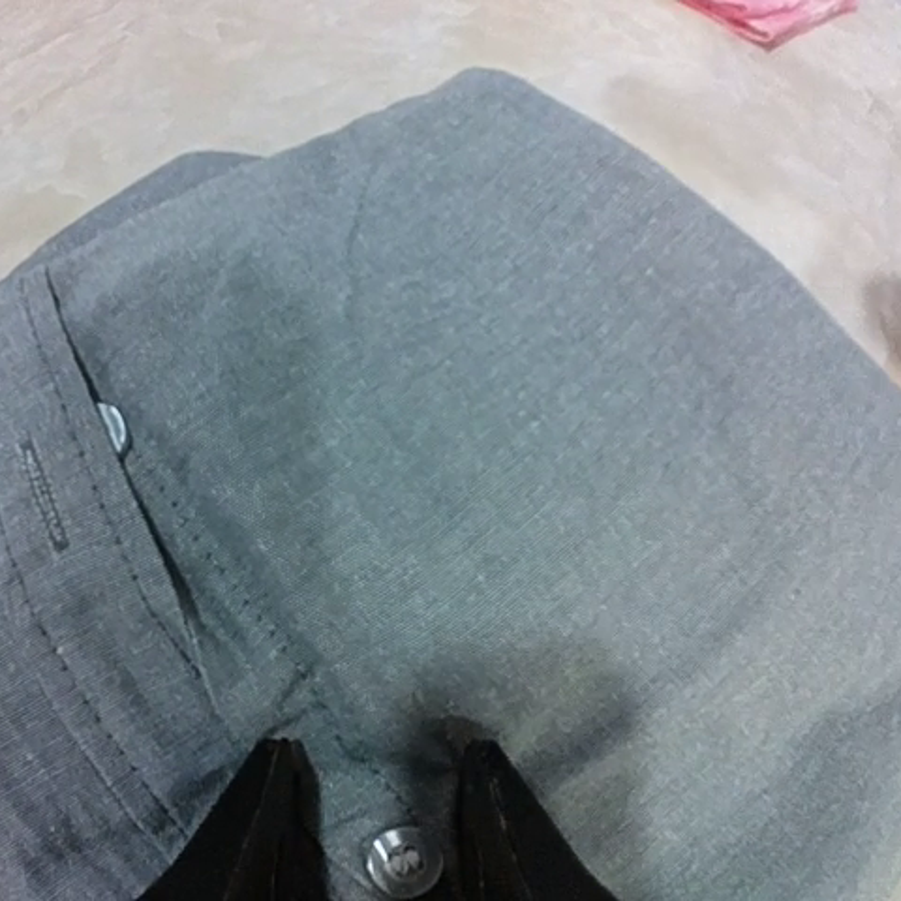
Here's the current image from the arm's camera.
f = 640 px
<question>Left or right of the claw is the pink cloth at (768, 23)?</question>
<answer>right</answer>
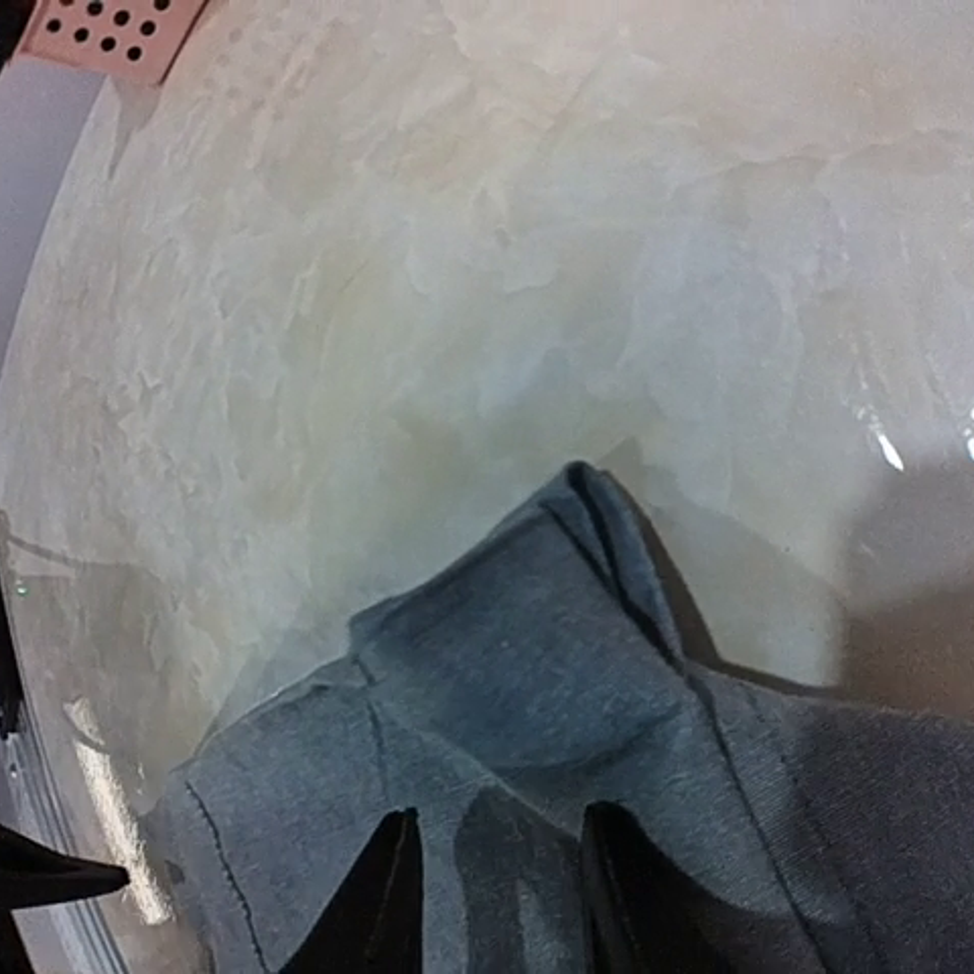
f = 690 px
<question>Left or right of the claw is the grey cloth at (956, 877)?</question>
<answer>right</answer>
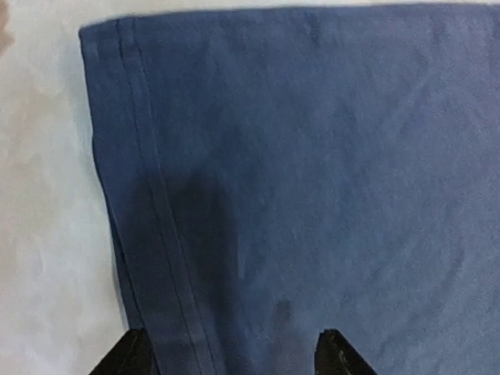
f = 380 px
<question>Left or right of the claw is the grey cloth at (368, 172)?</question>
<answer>right</answer>
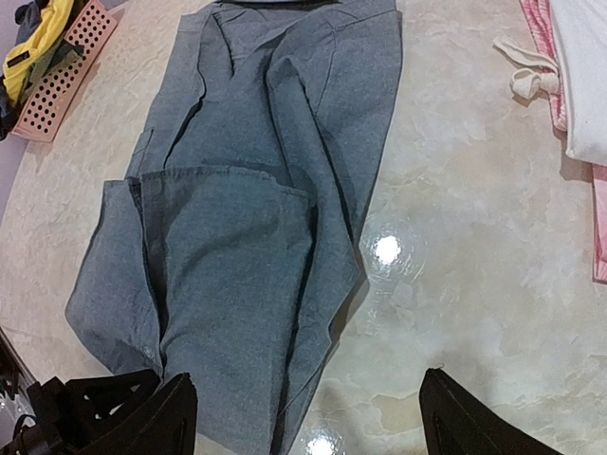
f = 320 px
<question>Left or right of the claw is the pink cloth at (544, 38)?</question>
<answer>right</answer>
